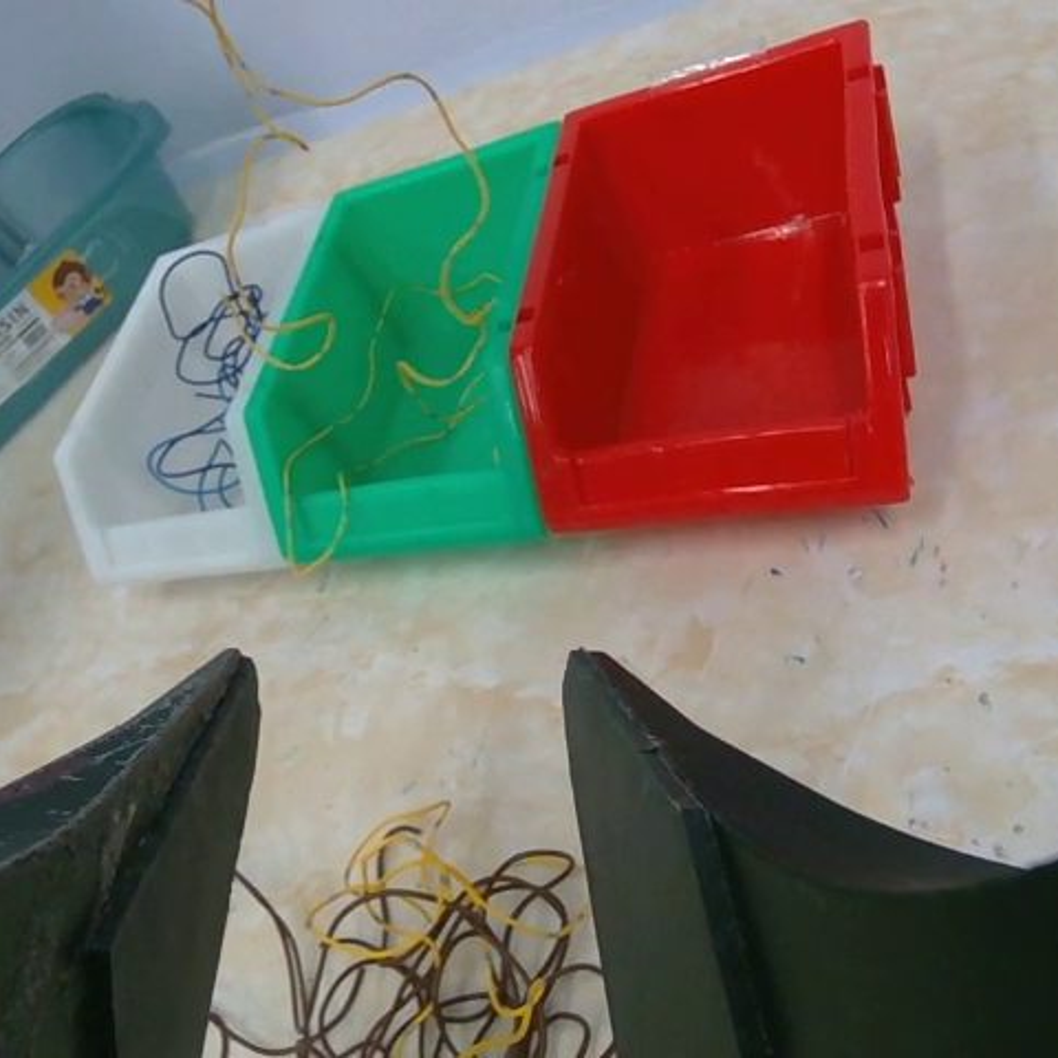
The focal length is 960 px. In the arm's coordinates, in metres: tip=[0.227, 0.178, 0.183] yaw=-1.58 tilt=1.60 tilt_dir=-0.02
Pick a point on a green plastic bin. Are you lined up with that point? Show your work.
Green plastic bin: pixel (448, 494)
Where the gripper would land if lowered vertically: (723, 975)
Offset right in the picture ~ -0.058 m
Offset up in the picture ~ 0.168 m
Picture right, in the arm's axes = (cos(yaw), sin(yaw)) = (cos(-1.58), sin(-1.58)) = (-0.009, -1.000)
Picture up, in the arm's axes = (-sin(yaw), cos(yaw)) = (1.000, -0.009)
Move = offset right * picture right + offset up * picture up = -0.058 * (-0.009, -1.000) + 0.168 * (1.000, -0.009) = (0.169, 0.056) m
Goal = tip + move = (0.227, 0.178) + (0.169, 0.056) = (0.396, 0.234) m
Length of the move = sqrt(0.169**2 + 0.056**2) = 0.178 m
Lined up (within 0.02 m)? 0.178 >= 0.02, so no
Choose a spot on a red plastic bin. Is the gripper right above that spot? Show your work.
Red plastic bin: pixel (715, 364)
Where the gripper would land if lowered vertically: (723, 975)
Offset right in the picture ~ 0.046 m
Offset up in the picture ~ 0.226 m
Picture right, in the arm's axes = (cos(yaw), sin(yaw)) = (cos(-1.58), sin(-1.58)) = (-0.009, -1.000)
Picture up, in the arm's axes = (-sin(yaw), cos(yaw)) = (1.000, -0.009)
Move = offset right * picture right + offset up * picture up = 0.046 * (-0.009, -1.000) + 0.226 * (1.000, -0.009) = (0.226, -0.048) m
Goal = tip + move = (0.227, 0.178) + (0.226, -0.048) = (0.453, 0.130) m
Length of the move = sqrt(0.226**2 + (-0.048)**2) = 0.231 m
Lined up (within 0.02 m)? 0.231 >= 0.02, so no
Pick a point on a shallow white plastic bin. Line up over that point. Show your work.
Shallow white plastic bin: pixel (162, 486)
Where the gripper would land if lowered vertically: (723, 975)
Offset right in the picture ~ -0.225 m
Offset up in the picture ~ 0.260 m
Picture right, in the arm's axes = (cos(yaw), sin(yaw)) = (cos(-1.58), sin(-1.58)) = (-0.009, -1.000)
Picture up, in the arm's axes = (-sin(yaw), cos(yaw)) = (1.000, -0.009)
Move = offset right * picture right + offset up * picture up = -0.225 * (-0.009, -1.000) + 0.260 * (1.000, -0.009) = (0.262, 0.223) m
Goal = tip + move = (0.227, 0.178) + (0.262, 0.223) = (0.489, 0.401) m
Length of the move = sqrt(0.262**2 + 0.223**2) = 0.344 m
Lined up before moving (within 0.02 m)? 0.344 >= 0.02, so no
